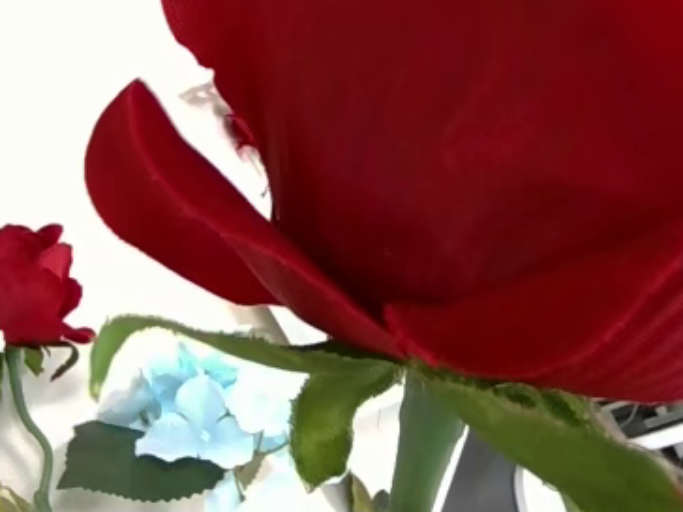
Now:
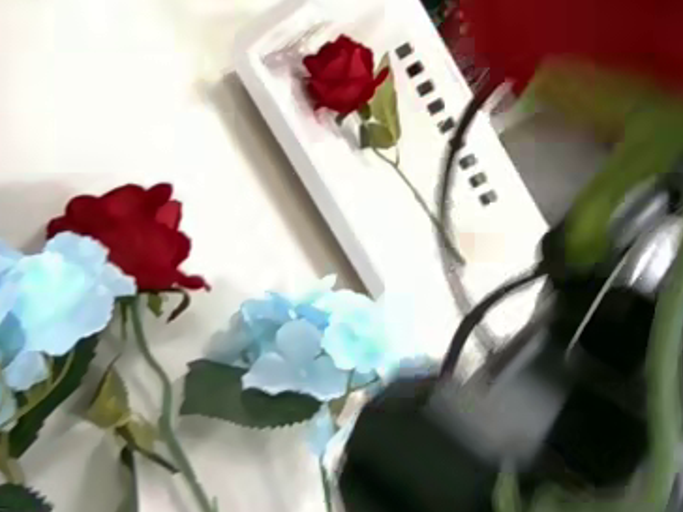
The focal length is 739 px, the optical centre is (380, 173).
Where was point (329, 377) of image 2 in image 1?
[233, 442]
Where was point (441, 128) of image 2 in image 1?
hidden
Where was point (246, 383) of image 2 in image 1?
[140, 449]
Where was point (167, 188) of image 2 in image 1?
[57, 229]
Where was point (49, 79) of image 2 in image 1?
out of view
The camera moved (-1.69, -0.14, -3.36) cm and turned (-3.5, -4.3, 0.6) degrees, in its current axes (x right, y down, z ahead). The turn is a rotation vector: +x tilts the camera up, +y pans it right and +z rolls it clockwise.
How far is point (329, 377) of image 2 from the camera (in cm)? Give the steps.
Same point in image 1: (233, 442)
Lens distortion: small
Corrected for the turn = (233, 442) rotated by (3.5, 4.3, -0.6) degrees = (295, 390)
Shift in x = 295 − 329 = -34 px
Pixels from centre = 295 − 380 = -85 px
Depth = (focal length × move right − pixels from centre × move ahead) / shift = (739 × (-1.69) − (-85) × (-3.36)) / (-34) = (-1248.91 − 285.6) / (-34) = -1534.51 / (-34) = 45.1 cm
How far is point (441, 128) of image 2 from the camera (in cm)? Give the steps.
Same point in image 1: hidden, so can't triangulate
Depth by eye ≈ 86.8 cm
